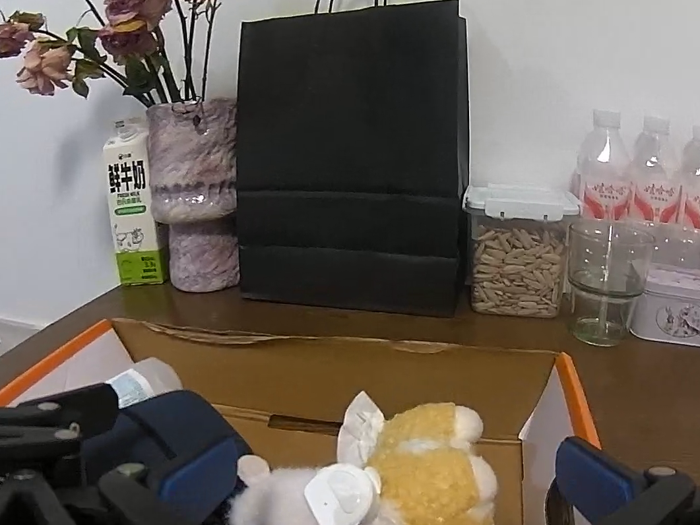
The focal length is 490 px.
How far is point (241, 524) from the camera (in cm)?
19.2
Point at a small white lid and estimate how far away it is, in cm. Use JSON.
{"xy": [501, 202], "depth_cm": 46.2}
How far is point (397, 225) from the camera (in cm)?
49.8
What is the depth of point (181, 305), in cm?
55.4
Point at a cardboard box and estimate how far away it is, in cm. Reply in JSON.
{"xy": [285, 390], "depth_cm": 32.7}
